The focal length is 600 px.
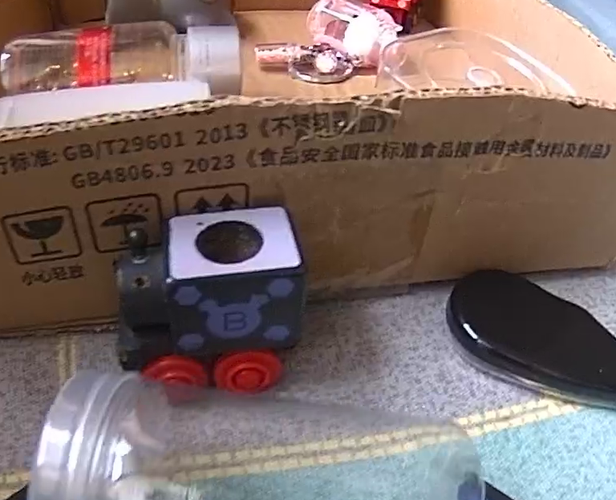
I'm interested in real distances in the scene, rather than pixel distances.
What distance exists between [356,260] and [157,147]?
7.6 centimetres

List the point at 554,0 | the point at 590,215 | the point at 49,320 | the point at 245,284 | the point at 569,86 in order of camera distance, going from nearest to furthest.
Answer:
1. the point at 245,284
2. the point at 49,320
3. the point at 590,215
4. the point at 569,86
5. the point at 554,0

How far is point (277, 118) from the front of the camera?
150 mm

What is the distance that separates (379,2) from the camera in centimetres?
33.7

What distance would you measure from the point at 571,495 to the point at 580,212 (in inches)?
3.84

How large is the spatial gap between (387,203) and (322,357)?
0.05 metres

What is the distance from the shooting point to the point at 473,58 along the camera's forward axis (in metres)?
0.24

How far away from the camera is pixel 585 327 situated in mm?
192

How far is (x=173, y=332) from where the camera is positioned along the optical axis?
0.15 meters

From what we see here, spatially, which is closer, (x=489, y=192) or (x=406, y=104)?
(x=406, y=104)

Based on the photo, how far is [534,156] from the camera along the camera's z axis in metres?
0.18

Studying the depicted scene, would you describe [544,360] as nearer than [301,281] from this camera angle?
No

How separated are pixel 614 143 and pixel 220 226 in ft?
0.43

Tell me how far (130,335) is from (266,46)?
19.0cm

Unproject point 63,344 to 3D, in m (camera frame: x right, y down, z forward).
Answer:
(-0.079, 0.029, 0.181)

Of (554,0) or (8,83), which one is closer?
(8,83)

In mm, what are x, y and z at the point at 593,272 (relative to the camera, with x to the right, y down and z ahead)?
(119, 6, 231)

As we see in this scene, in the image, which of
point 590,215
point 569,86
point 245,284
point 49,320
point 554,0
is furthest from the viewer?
point 554,0

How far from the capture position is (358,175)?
0.553 ft

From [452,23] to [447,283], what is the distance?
0.677 feet

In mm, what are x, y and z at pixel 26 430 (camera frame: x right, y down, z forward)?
(-85, 53, 160)

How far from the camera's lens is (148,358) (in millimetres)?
161

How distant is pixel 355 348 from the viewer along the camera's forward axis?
19.2cm
